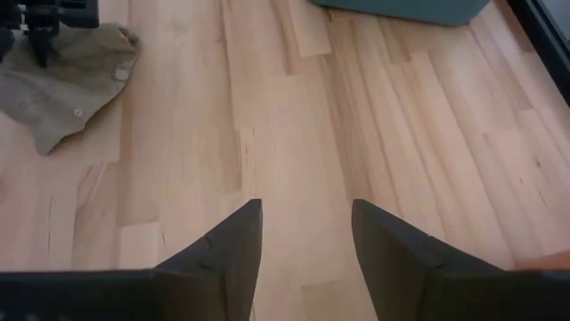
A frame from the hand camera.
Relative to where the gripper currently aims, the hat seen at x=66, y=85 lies 10 in to the left and 1 in up.
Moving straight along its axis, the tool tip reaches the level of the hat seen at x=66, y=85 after 10 in.
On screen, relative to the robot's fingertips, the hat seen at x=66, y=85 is higher.
